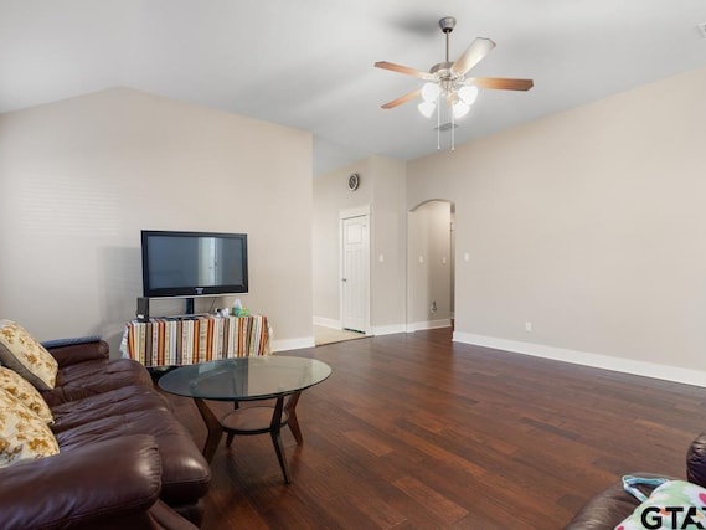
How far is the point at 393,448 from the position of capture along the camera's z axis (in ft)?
7.60

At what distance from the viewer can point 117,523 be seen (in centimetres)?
88

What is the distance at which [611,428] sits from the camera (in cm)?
253

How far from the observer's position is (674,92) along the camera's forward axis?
356 centimetres

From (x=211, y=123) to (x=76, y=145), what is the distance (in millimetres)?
1377

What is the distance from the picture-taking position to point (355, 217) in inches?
260

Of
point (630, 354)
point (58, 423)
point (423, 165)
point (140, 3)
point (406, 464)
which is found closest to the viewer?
point (58, 423)

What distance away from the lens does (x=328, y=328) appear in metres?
7.07

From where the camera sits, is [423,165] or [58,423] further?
[423,165]

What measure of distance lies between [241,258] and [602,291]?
421 cm

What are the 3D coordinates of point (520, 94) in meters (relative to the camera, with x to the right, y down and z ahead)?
(1.83, -1.85, 3.93)

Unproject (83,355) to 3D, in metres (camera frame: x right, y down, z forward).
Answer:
(-1.96, 0.66, 2.77)

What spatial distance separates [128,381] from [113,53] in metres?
2.78

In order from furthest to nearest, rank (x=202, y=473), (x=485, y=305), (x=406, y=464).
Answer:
(x=485, y=305) → (x=406, y=464) → (x=202, y=473)

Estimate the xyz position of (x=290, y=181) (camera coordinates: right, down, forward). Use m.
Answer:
(-0.85, -1.15, 5.10)

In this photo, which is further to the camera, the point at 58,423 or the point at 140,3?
the point at 140,3

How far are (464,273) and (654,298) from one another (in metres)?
2.38

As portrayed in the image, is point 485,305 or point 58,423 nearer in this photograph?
point 58,423

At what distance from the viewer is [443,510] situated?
1.73m

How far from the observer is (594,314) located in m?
4.15

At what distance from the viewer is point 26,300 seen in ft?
11.9

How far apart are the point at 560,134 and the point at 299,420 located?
4407mm

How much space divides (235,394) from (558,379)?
3.25 metres
